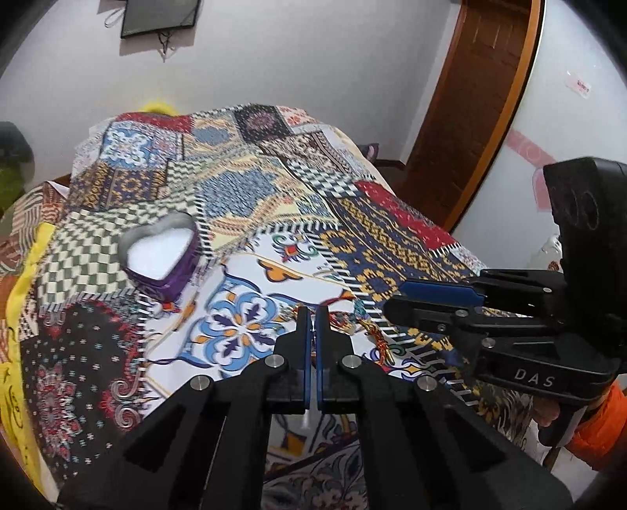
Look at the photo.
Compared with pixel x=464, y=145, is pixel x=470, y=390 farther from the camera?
No.
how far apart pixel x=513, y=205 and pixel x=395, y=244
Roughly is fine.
101 cm.
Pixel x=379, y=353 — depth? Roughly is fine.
15 cm.
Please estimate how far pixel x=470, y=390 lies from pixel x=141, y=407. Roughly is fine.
23 cm.
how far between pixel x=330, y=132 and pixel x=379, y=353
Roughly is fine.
67 cm.
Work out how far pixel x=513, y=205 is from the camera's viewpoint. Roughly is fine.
83 cm.
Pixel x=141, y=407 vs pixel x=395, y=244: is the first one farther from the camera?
No.
